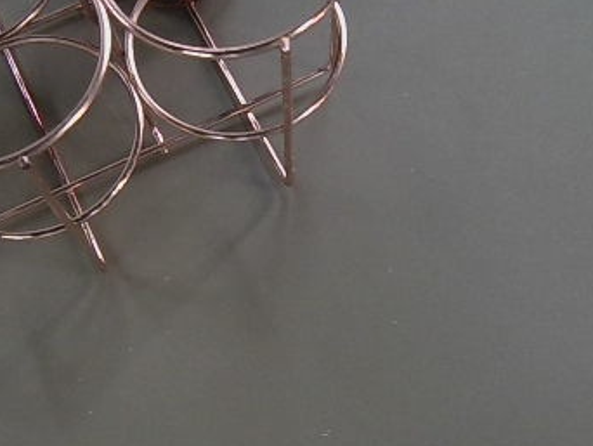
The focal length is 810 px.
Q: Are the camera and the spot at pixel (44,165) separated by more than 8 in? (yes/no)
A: Yes
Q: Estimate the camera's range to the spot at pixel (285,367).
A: I'd say 0.333 m.
